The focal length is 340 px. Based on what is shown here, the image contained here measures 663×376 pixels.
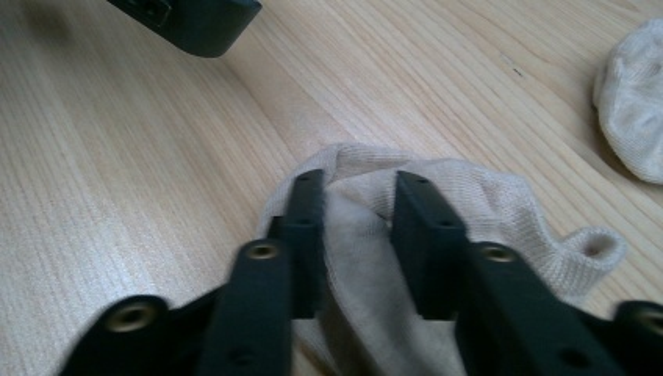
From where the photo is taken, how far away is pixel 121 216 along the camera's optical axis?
0.11 m

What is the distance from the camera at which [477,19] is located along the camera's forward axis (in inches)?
7.20

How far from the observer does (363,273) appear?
88 mm

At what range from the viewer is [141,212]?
110 mm

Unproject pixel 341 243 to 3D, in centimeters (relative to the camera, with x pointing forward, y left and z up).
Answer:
(9.2, -0.3, -1.5)

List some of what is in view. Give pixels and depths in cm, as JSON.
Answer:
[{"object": "beige sock", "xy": [483, 212], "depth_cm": 9.9}]

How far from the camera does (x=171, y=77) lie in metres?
0.14

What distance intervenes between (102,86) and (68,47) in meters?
0.03

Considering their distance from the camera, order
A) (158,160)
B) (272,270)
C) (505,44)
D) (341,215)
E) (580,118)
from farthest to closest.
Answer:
(505,44)
(580,118)
(158,160)
(341,215)
(272,270)

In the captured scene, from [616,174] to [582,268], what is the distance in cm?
7.4

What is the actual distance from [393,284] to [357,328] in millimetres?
15

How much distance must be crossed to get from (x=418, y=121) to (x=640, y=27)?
0.11 m

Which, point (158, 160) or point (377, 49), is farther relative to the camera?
point (377, 49)

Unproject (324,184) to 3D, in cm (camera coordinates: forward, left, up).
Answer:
(9.6, 0.2, 0.1)

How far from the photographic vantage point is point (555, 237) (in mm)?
123

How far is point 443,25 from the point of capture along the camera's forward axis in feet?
0.58

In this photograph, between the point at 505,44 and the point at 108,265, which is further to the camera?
the point at 505,44

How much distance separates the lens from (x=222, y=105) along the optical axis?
13.5 centimetres
